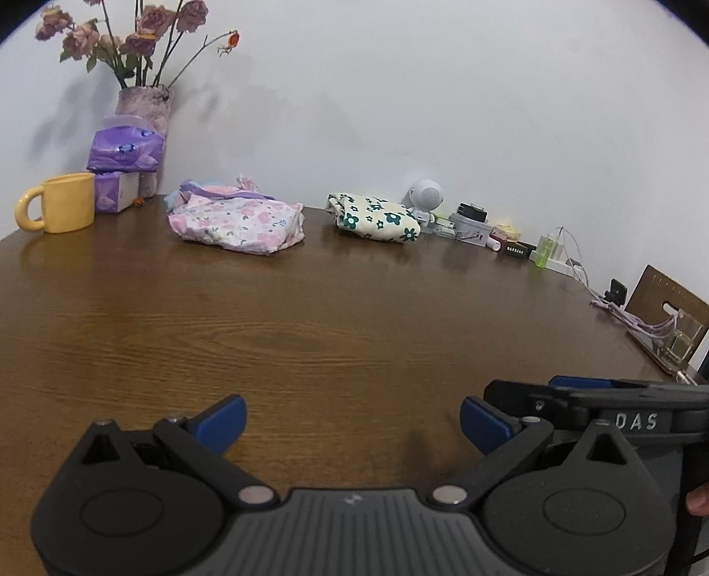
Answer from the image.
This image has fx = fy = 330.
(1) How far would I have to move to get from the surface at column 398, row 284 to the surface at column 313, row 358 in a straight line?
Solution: 0.209 m
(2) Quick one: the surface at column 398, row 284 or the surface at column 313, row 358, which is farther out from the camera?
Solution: the surface at column 398, row 284
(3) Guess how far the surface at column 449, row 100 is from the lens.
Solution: 0.683 m
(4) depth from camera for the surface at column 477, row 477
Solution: 0.066 m
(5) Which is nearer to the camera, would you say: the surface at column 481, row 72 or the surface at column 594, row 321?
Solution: the surface at column 594, row 321
